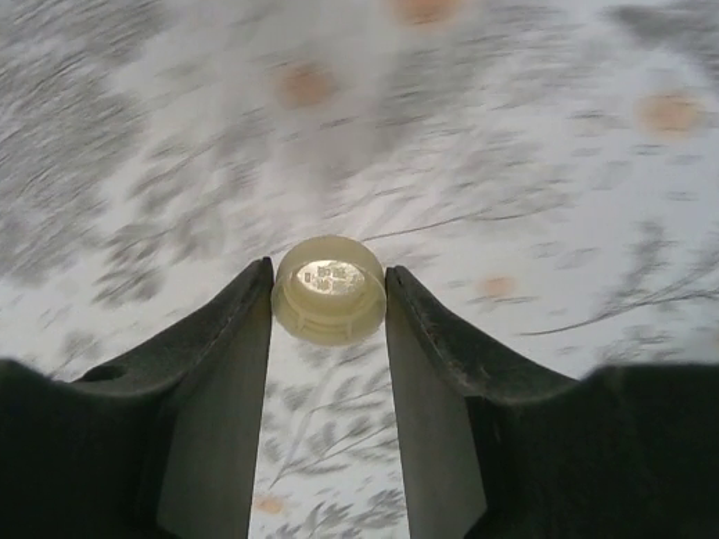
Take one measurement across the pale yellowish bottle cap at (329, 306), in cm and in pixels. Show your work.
Actual size ≈ 2.8 cm
Edge pixels: (329, 236), (329, 345)
Size in the image = 345 - 236 = 109 px
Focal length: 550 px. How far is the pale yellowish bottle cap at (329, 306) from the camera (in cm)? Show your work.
Distance from the camera = focal length · actual size / size in the image = 550 · 2.8 / 109 = 14.1 cm
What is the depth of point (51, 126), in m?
0.18
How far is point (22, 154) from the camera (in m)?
0.18
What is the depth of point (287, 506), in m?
0.28
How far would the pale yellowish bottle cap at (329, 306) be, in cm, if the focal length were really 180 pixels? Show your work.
Distance from the camera = focal length · actual size / size in the image = 180 · 2.8 / 109 = 4.6 cm
